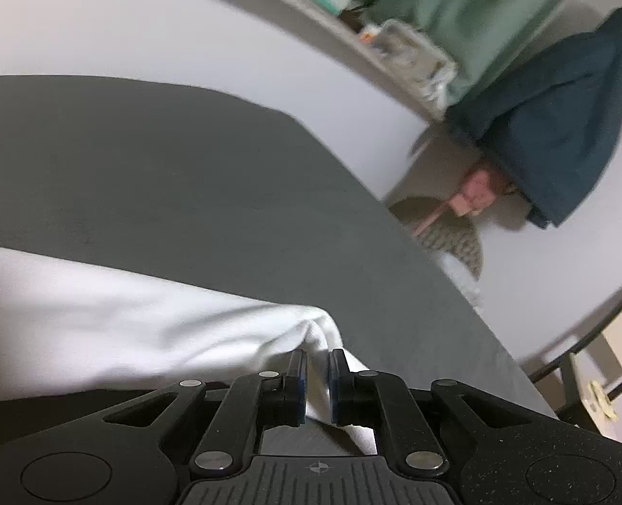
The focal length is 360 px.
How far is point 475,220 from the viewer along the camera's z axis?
140.9 centimetres

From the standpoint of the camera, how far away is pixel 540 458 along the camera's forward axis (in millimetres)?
50

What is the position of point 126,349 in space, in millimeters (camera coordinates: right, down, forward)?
(-70, 36, 120)

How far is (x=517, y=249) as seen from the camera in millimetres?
1342

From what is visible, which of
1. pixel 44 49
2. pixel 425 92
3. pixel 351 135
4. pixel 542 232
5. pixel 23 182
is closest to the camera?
pixel 23 182

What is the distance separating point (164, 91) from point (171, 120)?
5.4 centimetres

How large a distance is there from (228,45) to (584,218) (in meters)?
1.479

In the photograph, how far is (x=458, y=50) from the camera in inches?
34.45

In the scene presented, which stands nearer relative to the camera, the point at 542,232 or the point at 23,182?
the point at 23,182

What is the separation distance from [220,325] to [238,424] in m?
0.079

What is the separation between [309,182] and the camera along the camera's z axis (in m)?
0.348

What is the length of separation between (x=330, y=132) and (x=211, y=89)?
0.324 m

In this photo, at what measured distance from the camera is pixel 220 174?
0.838ft

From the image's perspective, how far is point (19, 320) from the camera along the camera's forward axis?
0.323 ft

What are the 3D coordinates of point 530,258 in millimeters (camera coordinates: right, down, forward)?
(922, 14, 1322)

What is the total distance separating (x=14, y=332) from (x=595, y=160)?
1306 millimetres

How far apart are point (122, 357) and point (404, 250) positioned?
1.078 feet

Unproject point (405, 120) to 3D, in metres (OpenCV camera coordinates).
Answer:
(0.236, -0.334, 0.845)

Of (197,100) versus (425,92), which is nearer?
(197,100)

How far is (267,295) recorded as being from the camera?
0.204m

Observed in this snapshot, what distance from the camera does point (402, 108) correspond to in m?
0.762

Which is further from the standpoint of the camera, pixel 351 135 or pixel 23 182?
pixel 351 135

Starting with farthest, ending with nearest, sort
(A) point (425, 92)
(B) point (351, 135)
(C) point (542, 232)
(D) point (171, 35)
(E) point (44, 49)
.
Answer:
(C) point (542, 232), (A) point (425, 92), (B) point (351, 135), (D) point (171, 35), (E) point (44, 49)
